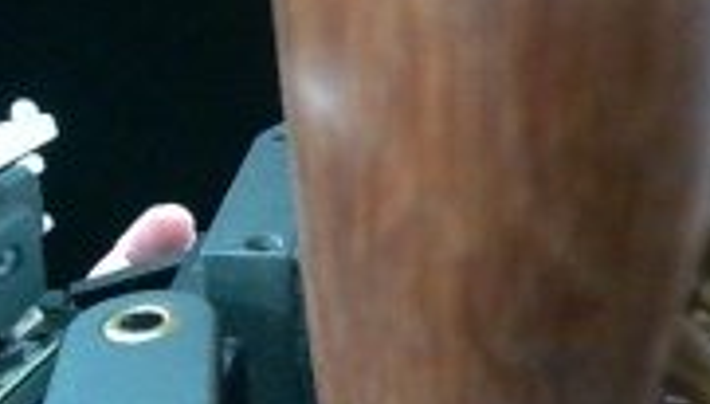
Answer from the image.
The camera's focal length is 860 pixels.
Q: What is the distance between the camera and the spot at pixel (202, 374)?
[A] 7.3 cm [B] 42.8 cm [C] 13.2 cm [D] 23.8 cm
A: [A] 7.3 cm
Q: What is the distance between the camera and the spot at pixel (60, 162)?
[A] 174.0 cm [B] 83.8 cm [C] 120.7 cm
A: [C] 120.7 cm
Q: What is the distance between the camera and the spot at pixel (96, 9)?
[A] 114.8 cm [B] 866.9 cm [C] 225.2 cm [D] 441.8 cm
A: [A] 114.8 cm
